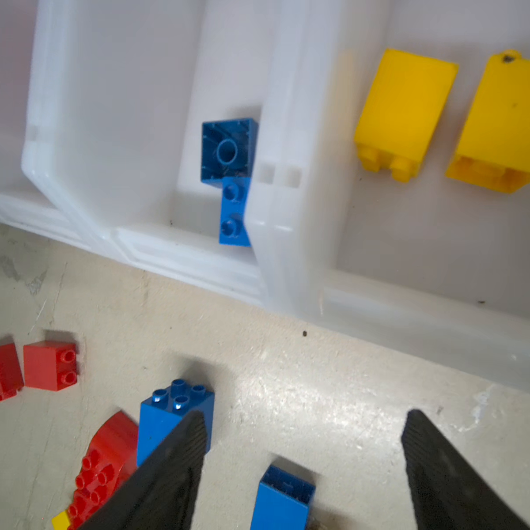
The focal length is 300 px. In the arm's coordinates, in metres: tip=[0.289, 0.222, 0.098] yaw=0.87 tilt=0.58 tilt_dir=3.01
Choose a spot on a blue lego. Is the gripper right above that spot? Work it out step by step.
Blue lego: pixel (234, 194)
Where the gripper would land: (350, 355)
Error right in the image ≈ -0.049 m
Error up in the image ≈ 0.083 m
Image right, in the arm's axes = (cos(yaw), sin(yaw)) = (cos(0.87), sin(0.87)) = (0.645, 0.764)
Image up, in the arm's axes = (-sin(yaw), cos(yaw)) = (-0.764, 0.645)
Move = error right × image right + error up × image up = -0.049 × (0.645, 0.764) + 0.083 × (-0.764, 0.645) = (-0.095, 0.016) m
Target = tip + move = (0.289, 0.222) + (-0.095, 0.016) = (0.194, 0.238) m
Length of the move = √((-0.095)² + 0.016²) = 0.096 m
Lined up (within 0.02 m)? 0.096 ≥ 0.02, so no
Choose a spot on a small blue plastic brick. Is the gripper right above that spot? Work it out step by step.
Small blue plastic brick: pixel (284, 494)
Where the gripper would land: (350, 355)
Error right in the image ≈ -0.037 m
Error up in the image ≈ -0.076 m
Image right, in the arm's axes = (cos(yaw), sin(yaw)) = (cos(0.87), sin(0.87)) = (0.645, 0.764)
Image up, in the arm's axes = (-sin(yaw), cos(yaw)) = (-0.764, 0.645)
Move = error right × image right + error up × image up = -0.037 × (0.645, 0.764) + (-0.076) × (-0.764, 0.645) = (0.034, -0.077) m
Target = tip + move = (0.289, 0.222) + (0.034, -0.077) = (0.323, 0.145) m
Length of the move = √(0.034² + (-0.077)²) = 0.084 m
Lined up (within 0.02 m)? 0.084 ≥ 0.02, so no
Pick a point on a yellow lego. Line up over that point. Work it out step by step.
Yellow lego: pixel (520, 105)
Where the gripper would land: (350, 355)
Error right in the image ≈ 0.074 m
Error up in the image ≈ 0.107 m
Image right, in the arm's axes = (cos(yaw), sin(yaw)) = (cos(0.87), sin(0.87)) = (0.645, 0.764)
Image up, in the arm's axes = (-sin(yaw), cos(yaw)) = (-0.764, 0.645)
Move = error right × image right + error up × image up = 0.074 × (0.645, 0.764) + 0.107 × (-0.764, 0.645) = (-0.034, 0.126) m
Target = tip + move = (0.289, 0.222) + (-0.034, 0.126) = (0.255, 0.348) m
Length of the move = √((-0.034)² + 0.126²) = 0.131 m
Lined up before the move (within 0.02 m)? 0.131 ≥ 0.02, so no
